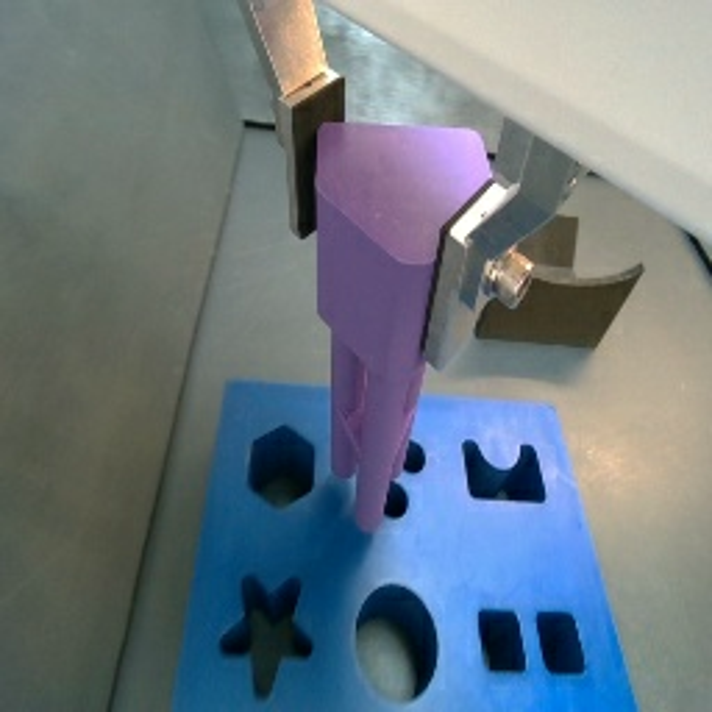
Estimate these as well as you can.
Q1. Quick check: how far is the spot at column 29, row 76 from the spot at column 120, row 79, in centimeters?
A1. The spot at column 29, row 76 and the spot at column 120, row 79 sit about 8.6 centimeters from each other.

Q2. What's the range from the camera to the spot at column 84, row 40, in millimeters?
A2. The camera sees the spot at column 84, row 40 at a depth of 339 millimeters.

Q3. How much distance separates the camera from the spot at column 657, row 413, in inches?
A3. The depth of the spot at column 657, row 413 is 14.8 inches.

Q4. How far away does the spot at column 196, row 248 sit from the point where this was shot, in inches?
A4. In camera coordinates, the spot at column 196, row 248 has a depth of 15.3 inches.

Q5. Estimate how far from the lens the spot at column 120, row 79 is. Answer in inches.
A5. In this image, the depth of the spot at column 120, row 79 is roughly 14.3 inches.

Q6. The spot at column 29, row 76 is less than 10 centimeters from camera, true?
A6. no

